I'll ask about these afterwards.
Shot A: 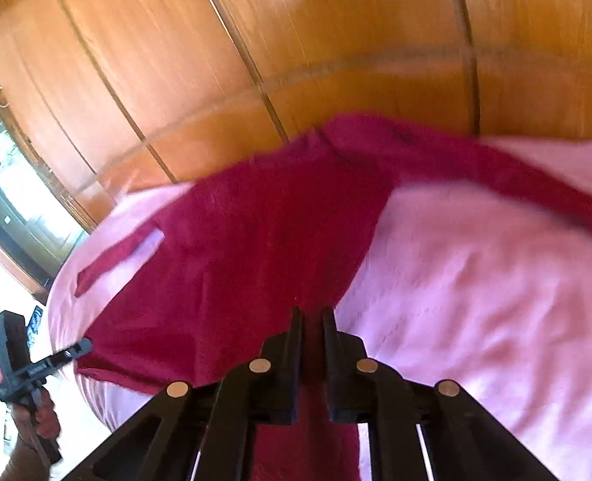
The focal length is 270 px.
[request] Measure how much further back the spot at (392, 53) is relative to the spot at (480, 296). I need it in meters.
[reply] 0.145 m
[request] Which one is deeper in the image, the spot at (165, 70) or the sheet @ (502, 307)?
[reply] the spot at (165, 70)
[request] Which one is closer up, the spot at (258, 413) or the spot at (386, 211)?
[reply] the spot at (258, 413)
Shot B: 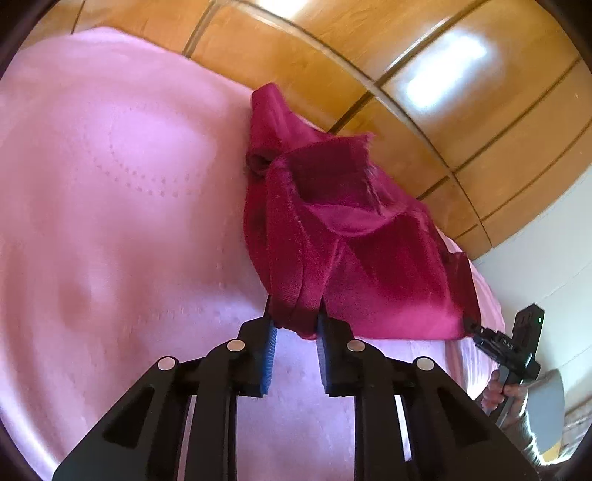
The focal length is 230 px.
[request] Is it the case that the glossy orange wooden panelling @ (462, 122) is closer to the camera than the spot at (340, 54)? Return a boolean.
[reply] false
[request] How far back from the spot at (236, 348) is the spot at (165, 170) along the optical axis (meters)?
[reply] 0.059 m
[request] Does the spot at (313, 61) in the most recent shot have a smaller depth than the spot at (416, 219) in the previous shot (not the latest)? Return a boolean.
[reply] false
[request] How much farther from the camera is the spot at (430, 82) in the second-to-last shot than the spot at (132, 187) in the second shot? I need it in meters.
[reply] 0.212 m
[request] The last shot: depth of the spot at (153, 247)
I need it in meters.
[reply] 0.107 m
